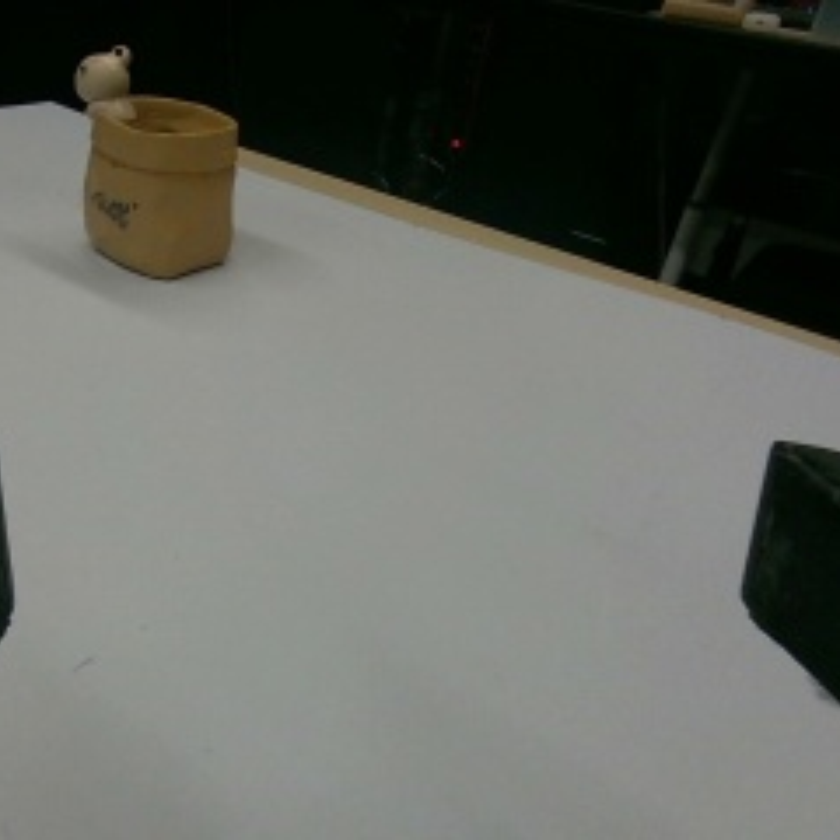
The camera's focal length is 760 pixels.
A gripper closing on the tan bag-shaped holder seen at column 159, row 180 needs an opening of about 7.8cm.
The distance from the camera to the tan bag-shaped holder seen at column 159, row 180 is 37.7cm.
